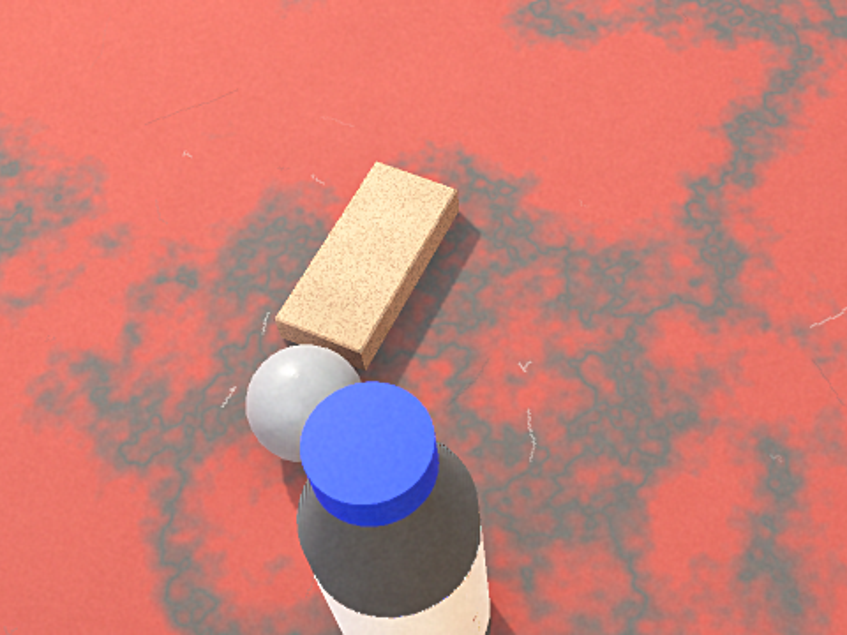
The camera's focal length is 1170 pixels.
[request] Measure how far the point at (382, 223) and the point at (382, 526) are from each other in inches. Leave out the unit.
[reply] 7.6
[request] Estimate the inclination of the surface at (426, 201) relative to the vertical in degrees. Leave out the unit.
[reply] 90
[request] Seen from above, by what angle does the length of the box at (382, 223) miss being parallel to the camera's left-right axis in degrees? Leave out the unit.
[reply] 64
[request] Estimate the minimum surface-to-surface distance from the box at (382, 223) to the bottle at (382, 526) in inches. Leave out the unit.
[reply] 2.8
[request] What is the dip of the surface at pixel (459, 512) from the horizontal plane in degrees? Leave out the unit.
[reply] 70
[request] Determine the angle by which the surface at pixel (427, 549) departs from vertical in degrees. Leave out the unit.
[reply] 20
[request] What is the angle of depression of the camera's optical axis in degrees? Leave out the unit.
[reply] 58
